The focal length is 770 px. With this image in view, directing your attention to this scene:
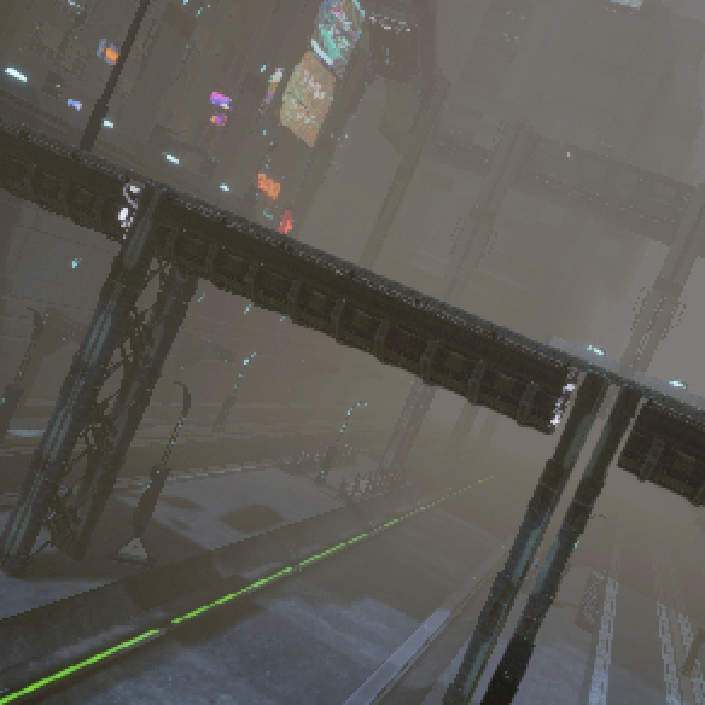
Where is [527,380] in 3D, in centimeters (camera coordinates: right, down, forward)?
(437, 69, 1868)

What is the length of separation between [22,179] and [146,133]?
79.0ft

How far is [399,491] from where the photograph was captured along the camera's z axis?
5432cm

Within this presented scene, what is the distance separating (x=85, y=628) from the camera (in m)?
23.8

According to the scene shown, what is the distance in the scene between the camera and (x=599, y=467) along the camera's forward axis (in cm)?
1778

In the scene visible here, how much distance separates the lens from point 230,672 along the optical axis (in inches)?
982

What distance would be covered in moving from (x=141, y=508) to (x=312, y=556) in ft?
30.3

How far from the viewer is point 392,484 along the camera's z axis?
53.0 m

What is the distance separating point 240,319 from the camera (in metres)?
56.0

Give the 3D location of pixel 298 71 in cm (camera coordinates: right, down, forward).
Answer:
(-438, -2433, 6756)

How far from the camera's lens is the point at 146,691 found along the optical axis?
22.3m

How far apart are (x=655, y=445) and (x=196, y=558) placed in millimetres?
19065

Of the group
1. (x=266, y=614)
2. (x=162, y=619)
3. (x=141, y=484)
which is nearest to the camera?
(x=162, y=619)

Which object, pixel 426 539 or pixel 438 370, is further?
pixel 426 539

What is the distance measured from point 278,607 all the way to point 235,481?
35.8ft

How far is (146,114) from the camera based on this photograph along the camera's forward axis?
151ft

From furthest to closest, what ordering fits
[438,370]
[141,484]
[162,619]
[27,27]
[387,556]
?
[27,27] > [387,556] > [141,484] > [162,619] > [438,370]

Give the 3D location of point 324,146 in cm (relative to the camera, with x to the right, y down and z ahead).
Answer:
(-201, -1720, 6490)

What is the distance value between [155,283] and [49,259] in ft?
27.3

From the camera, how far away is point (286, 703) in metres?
24.4

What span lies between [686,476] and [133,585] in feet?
59.6

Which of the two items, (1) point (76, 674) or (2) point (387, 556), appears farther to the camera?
(2) point (387, 556)

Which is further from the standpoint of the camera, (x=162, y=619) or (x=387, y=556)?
(x=387, y=556)
